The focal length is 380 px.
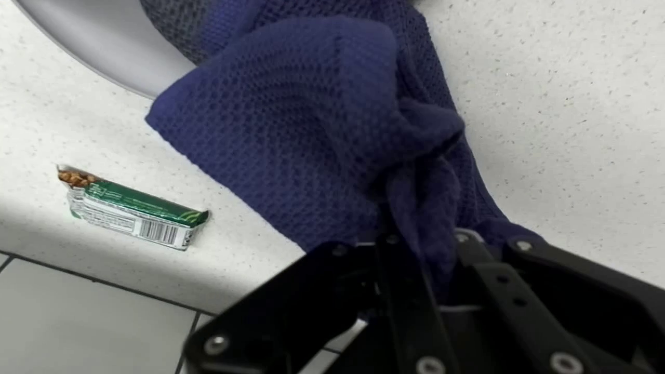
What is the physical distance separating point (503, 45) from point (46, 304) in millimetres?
487

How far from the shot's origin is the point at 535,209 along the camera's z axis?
1.199 ft

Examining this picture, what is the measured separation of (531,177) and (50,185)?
444mm

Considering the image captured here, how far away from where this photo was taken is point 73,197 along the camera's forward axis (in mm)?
339

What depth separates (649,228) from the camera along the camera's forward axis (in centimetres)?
37.8

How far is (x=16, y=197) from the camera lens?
36.1 cm

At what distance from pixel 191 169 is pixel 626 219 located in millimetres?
419

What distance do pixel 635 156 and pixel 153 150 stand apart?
1.374ft

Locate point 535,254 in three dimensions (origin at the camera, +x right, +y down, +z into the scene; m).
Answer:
(0.060, 0.022, 0.114)

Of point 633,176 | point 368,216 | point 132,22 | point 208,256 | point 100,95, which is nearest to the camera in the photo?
point 368,216

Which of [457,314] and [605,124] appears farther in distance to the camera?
[605,124]

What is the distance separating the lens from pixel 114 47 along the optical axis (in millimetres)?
273

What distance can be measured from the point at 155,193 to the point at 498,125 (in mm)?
314

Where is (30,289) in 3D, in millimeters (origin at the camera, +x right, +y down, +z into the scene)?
(-315, 110, 392)

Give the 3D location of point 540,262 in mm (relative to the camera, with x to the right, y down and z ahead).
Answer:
(60, 23, 111)

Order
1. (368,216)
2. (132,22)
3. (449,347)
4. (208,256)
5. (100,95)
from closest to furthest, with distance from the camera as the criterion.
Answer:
(449,347), (368,216), (132,22), (100,95), (208,256)

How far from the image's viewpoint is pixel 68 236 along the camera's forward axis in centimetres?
39.1

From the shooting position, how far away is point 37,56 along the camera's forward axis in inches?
11.17

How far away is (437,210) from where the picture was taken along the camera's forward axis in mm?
127

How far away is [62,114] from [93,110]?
27mm

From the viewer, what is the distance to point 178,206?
362 mm

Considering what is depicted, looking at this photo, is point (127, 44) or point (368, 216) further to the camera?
point (127, 44)

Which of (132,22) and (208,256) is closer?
(132,22)
